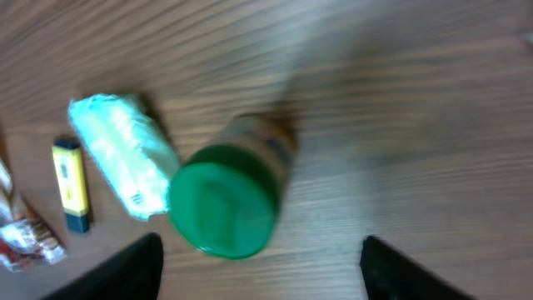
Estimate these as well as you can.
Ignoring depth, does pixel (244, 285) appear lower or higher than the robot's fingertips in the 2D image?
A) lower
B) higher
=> A
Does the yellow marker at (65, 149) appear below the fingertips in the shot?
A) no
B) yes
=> A
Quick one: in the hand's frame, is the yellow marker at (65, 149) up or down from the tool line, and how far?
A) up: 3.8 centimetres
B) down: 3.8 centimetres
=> B
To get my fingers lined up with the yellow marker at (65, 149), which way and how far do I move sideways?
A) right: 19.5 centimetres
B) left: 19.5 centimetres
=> B
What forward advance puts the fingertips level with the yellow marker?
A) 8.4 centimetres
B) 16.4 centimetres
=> B
